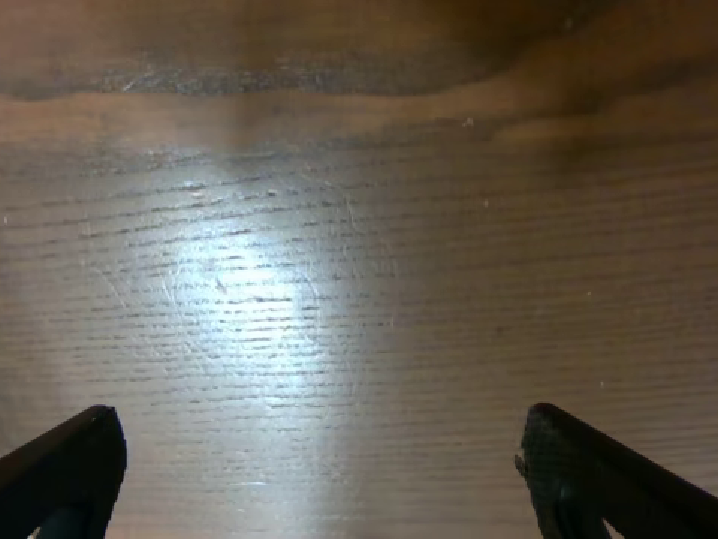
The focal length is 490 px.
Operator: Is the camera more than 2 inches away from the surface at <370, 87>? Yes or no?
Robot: yes
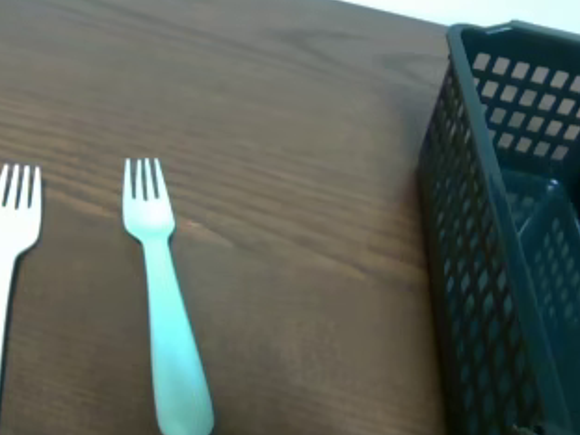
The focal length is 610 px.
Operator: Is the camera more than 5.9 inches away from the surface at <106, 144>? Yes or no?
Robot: yes
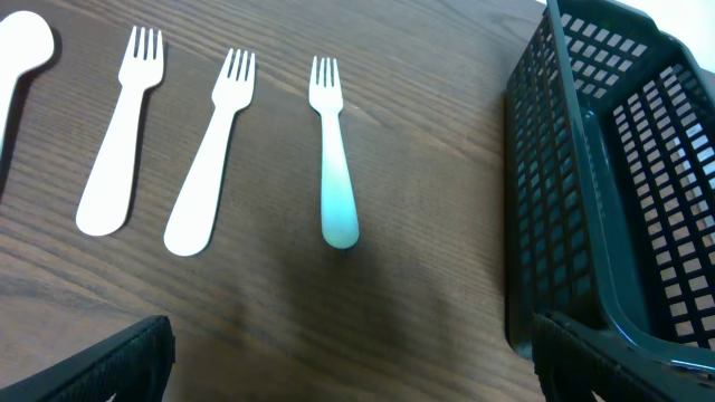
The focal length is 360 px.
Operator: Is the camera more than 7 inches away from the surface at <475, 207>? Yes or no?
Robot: yes
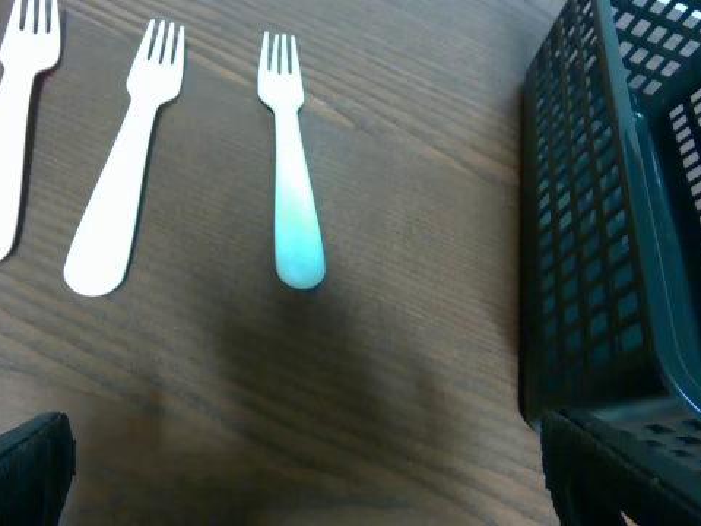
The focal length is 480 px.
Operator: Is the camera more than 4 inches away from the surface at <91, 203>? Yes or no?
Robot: yes
